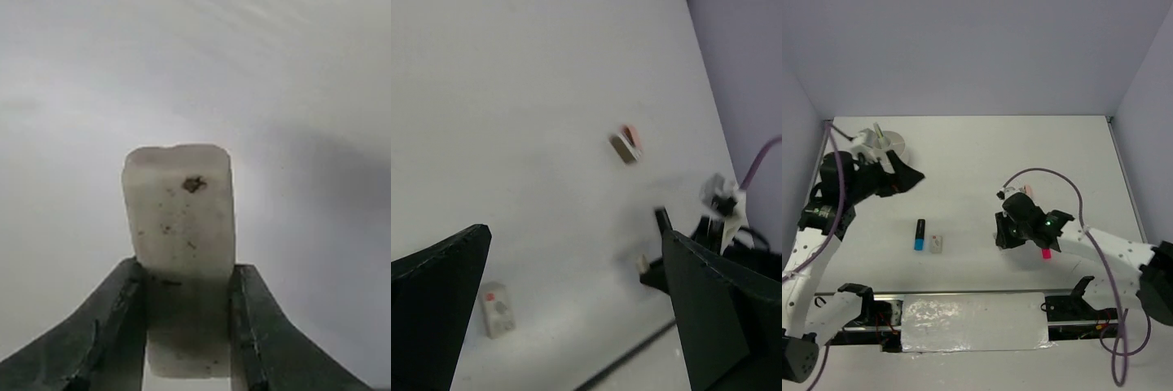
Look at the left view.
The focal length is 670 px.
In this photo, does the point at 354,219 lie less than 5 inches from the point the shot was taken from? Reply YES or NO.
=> NO
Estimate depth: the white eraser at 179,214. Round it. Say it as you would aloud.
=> Five inches
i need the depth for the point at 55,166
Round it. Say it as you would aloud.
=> Nine inches
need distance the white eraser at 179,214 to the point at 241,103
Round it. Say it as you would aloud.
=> Three inches
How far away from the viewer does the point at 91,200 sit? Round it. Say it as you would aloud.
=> Nine inches
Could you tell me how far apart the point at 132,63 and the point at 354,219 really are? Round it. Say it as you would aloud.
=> Three inches
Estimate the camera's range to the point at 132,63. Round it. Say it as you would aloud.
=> Eight inches
